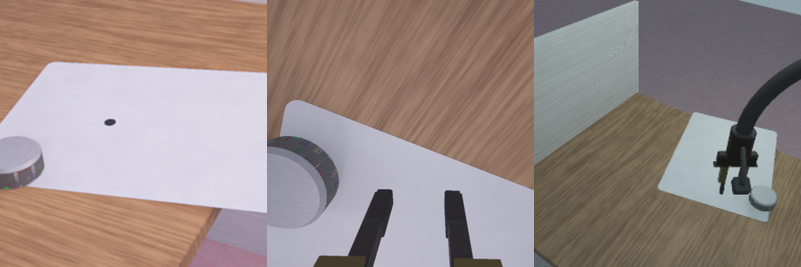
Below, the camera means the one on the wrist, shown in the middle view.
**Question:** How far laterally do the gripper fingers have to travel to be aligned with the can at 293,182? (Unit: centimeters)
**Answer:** left: 11.2

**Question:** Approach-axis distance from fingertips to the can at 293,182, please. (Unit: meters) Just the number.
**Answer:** 0.044

